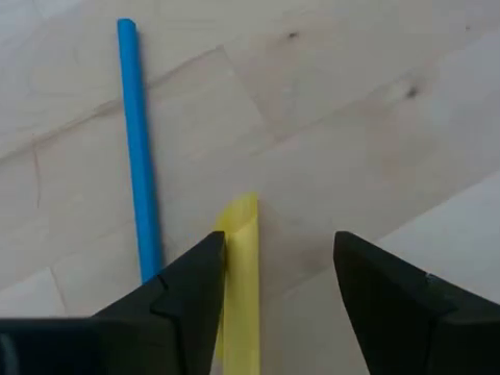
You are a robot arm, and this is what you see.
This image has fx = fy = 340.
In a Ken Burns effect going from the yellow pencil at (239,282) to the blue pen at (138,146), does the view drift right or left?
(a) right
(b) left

b

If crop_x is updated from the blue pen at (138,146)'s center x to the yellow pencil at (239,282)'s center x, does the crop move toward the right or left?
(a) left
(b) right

b

